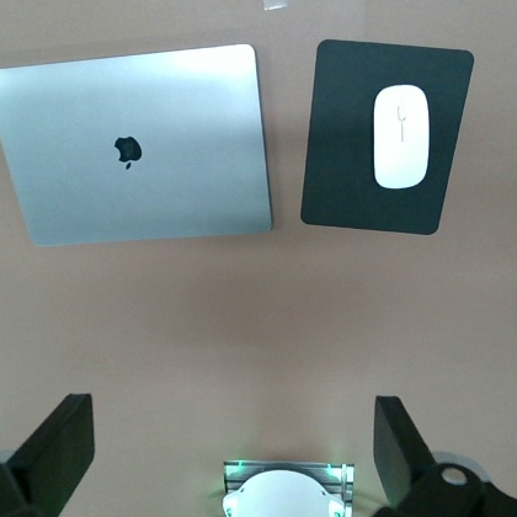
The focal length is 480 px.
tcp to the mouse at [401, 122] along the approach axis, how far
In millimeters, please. I'd say 346 millimeters.
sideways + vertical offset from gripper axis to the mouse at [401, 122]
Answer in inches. Move the gripper 6.0 inches to the right and 5.6 inches up.
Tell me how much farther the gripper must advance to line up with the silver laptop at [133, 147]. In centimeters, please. Still 38.5 centimeters.
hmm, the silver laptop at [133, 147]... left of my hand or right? Left.
